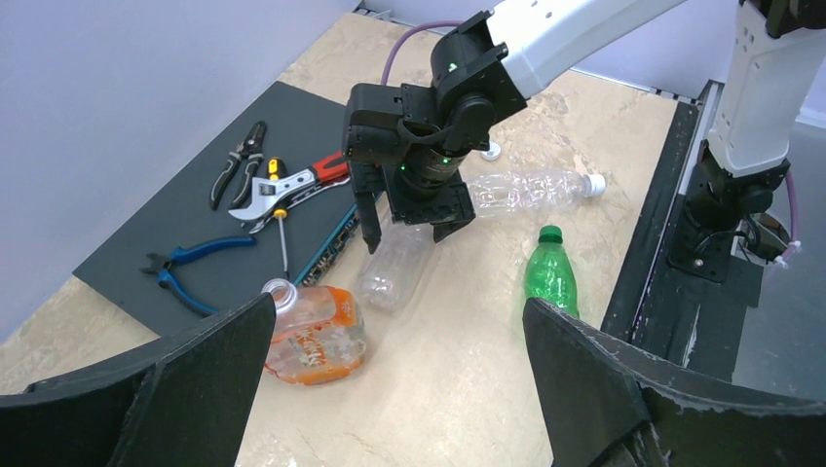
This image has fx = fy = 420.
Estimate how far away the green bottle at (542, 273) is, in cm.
52.7
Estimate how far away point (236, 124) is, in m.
0.695
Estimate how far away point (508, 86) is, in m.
0.327
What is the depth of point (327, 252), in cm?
57.1
